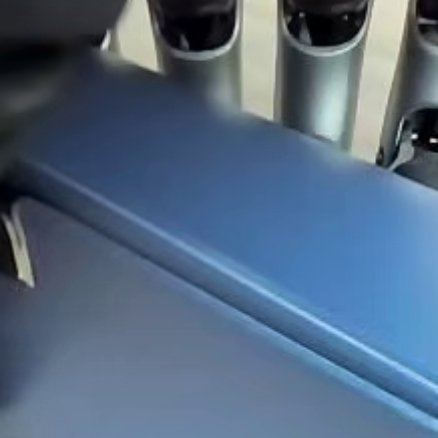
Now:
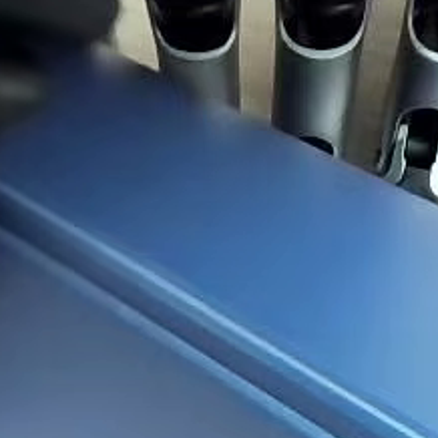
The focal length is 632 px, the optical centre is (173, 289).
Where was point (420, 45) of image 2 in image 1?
on the gripper
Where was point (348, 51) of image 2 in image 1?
on the gripper
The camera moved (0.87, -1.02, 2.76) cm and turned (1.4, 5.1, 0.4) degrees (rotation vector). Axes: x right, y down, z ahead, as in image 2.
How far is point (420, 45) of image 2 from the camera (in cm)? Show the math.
Same point in image 1: it moves with the camera, so can't triangulate
Estimated depth ≈ 10.8 cm
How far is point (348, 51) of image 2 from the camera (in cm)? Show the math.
Same point in image 1: it moves with the camera, so can't triangulate
Estimated depth ≈ 11.1 cm
